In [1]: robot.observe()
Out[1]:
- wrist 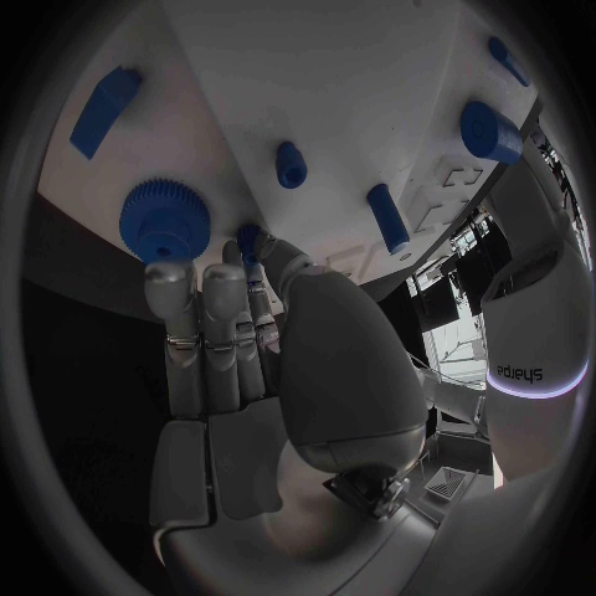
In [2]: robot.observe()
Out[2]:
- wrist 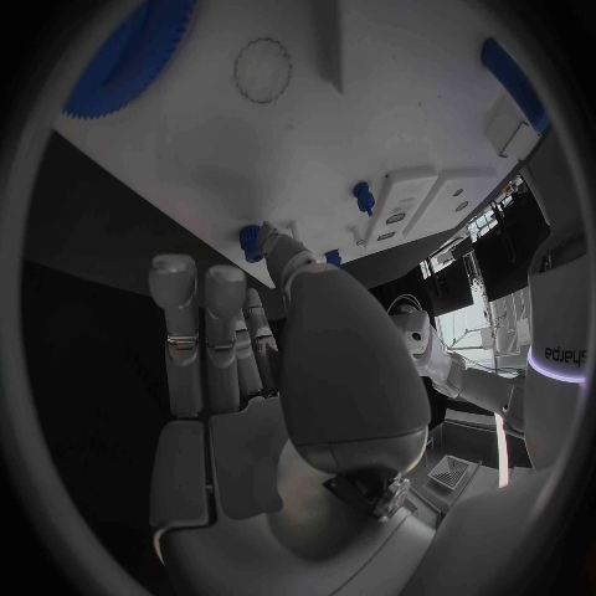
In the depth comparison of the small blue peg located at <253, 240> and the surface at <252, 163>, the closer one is the surface at <252, 163>.
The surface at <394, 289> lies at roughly 51.7 inches from the camera.
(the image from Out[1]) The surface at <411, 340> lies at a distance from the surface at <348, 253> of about 60.2 inches.
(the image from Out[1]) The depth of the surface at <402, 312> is 55.3 inches.
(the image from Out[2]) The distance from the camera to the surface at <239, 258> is 6.8 inches.
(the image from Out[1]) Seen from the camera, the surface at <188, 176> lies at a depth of 2.8 inches.
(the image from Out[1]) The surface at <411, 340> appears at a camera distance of 50.6 inches.
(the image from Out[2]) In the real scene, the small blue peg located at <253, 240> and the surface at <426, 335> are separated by 12.9 inches, point to point.
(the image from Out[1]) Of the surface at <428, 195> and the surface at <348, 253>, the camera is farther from the surface at <348, 253>.
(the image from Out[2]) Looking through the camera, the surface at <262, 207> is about 4.6 inches away.
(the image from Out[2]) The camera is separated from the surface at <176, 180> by 2.8 inches.
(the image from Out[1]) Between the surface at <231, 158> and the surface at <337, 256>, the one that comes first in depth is the surface at <231, 158>.
